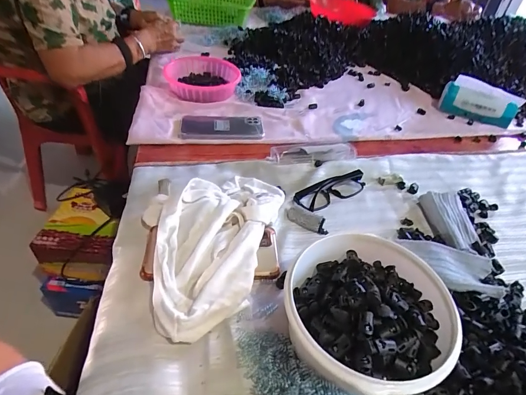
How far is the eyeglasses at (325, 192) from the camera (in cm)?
52.4
